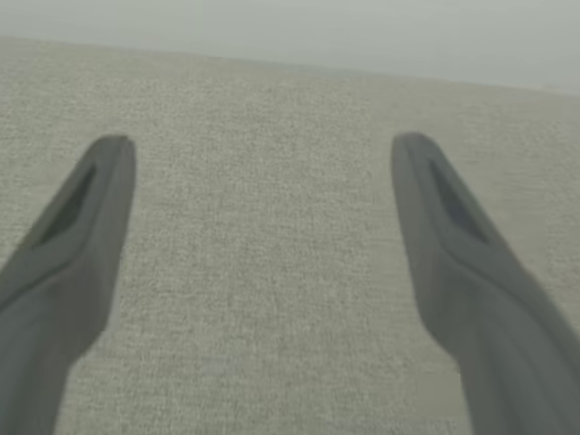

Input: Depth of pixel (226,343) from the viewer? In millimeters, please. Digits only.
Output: 254
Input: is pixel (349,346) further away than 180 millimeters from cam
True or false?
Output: True.
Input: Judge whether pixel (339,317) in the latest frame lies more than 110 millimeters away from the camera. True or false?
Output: True.
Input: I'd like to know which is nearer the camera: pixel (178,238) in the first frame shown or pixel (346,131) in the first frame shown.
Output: pixel (178,238) in the first frame shown
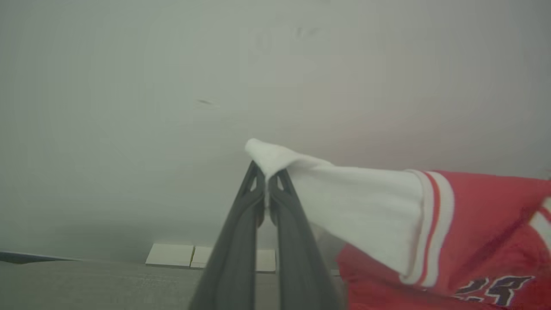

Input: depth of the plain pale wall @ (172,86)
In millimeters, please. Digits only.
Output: 260
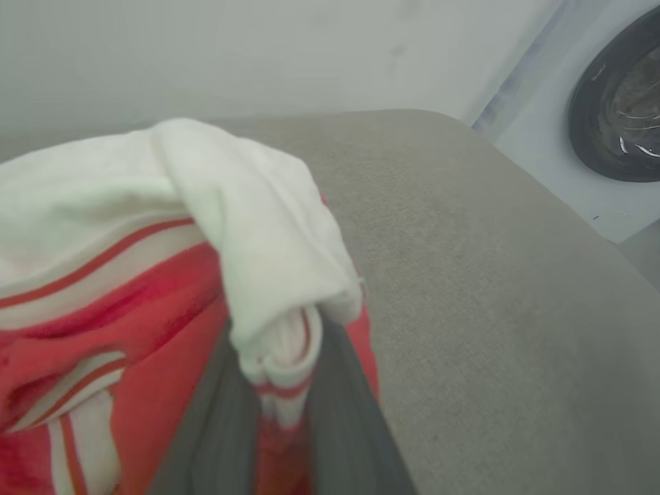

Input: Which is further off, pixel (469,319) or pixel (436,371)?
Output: pixel (469,319)
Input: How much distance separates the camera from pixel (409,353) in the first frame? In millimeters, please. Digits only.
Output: 263
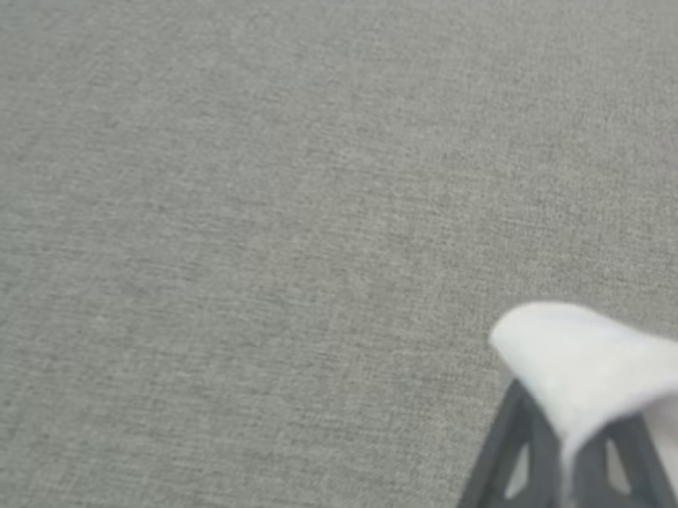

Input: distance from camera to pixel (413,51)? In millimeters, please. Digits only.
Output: 317
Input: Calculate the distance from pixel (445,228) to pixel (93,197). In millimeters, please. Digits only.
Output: 99
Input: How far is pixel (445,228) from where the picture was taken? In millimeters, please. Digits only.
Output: 241
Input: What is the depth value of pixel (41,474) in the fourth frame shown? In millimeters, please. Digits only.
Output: 196
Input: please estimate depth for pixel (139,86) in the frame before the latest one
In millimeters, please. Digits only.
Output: 439
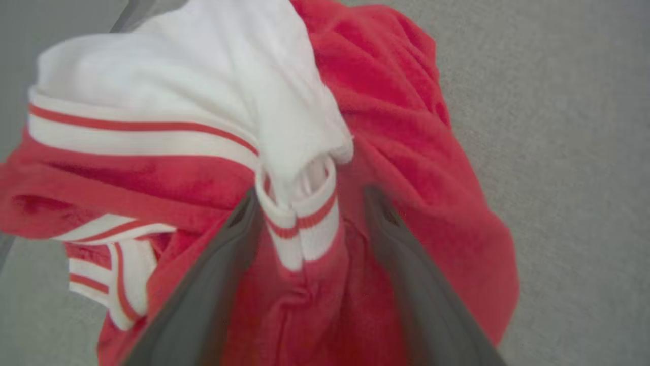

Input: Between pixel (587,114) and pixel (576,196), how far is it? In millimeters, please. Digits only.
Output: 60
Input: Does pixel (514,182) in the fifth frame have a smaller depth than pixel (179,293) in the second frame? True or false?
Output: True.
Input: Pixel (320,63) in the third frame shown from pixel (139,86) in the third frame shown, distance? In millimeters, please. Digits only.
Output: 301
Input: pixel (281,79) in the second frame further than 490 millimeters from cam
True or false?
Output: False.
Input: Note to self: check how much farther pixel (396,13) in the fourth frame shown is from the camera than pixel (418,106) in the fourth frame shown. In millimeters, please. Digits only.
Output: 56
